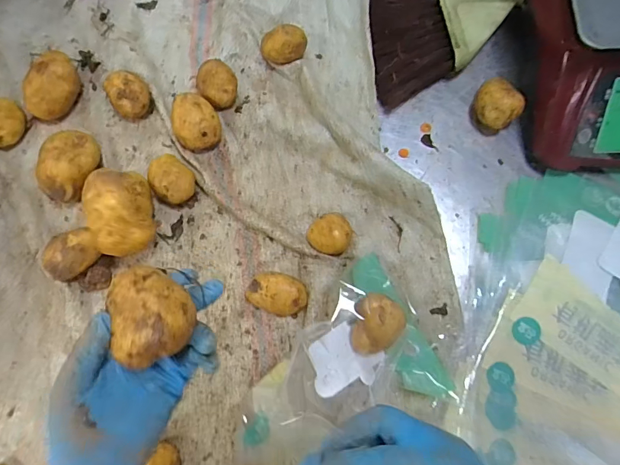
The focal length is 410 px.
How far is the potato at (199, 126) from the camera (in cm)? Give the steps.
Edges: (195, 92), (195, 152)
Real size ≈ 7.4 cm
Apparent size = 152 - 92 = 60 px
Depth = focal length × real size / apparent size = 410 × 7.4 / 60 = 50.6 cm
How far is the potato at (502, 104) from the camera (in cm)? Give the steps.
Edges: (479, 124), (515, 87)
Real size ≈ 6.4 cm
Apparent size = √((515 - 479)² + (124 - 87)²) = 52 px
Depth = focal length × real size / apparent size = 410 × 6.4 / 52 = 50.5 cm
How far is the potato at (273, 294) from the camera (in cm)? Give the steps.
Edges: (245, 294), (308, 294)
Real size ≈ 7.3 cm
Apparent size = 308 - 245 = 63 px
Depth = focal length × real size / apparent size = 410 × 7.3 / 63 = 47.5 cm
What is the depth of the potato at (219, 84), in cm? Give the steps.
Edges: (217, 59), (217, 110)
Real size ≈ 6.4 cm
Apparent size = 110 - 59 = 51 px
Depth = focal length × real size / apparent size = 410 × 6.4 / 51 = 51.5 cm
